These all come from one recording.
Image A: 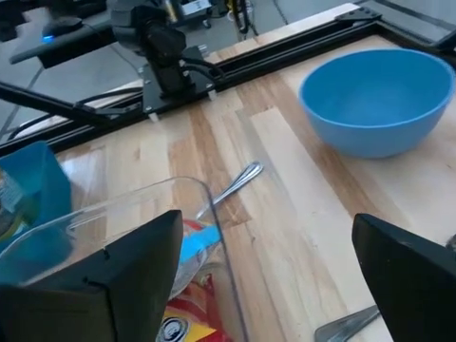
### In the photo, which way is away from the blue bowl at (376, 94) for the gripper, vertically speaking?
Down.

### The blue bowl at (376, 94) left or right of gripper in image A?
Right.

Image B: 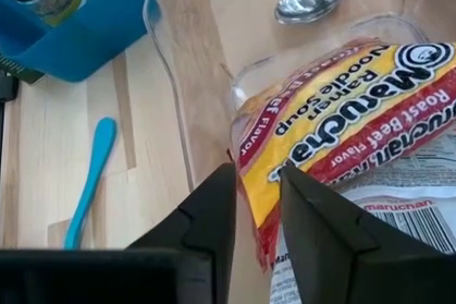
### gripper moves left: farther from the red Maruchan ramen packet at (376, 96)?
Yes.

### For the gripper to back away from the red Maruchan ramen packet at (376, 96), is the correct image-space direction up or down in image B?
Down.

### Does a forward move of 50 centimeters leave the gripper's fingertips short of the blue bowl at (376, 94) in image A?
No.

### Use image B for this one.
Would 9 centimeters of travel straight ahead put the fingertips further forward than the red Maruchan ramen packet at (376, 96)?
Yes.

